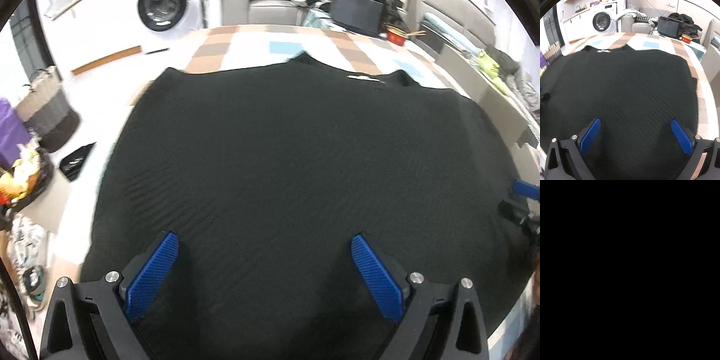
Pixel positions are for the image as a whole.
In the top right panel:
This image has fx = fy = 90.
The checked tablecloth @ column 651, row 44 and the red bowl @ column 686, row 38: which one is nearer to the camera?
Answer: checked tablecloth
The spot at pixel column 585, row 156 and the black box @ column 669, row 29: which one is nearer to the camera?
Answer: spot at pixel column 585, row 156
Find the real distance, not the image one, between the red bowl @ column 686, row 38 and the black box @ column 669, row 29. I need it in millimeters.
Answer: 205
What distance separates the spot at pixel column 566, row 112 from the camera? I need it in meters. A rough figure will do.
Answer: 0.14
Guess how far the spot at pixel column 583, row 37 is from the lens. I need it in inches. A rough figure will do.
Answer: 76
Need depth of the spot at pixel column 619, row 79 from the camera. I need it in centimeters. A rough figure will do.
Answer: 17
